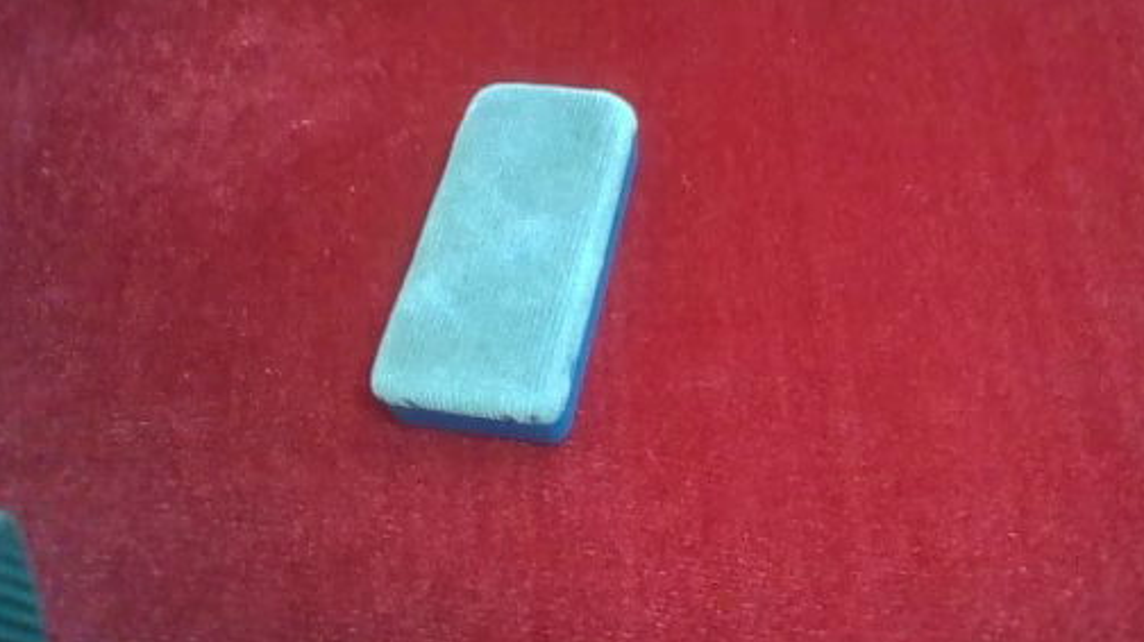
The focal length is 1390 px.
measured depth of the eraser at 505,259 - 40.0 centimeters
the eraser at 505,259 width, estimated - 5.6 centimeters
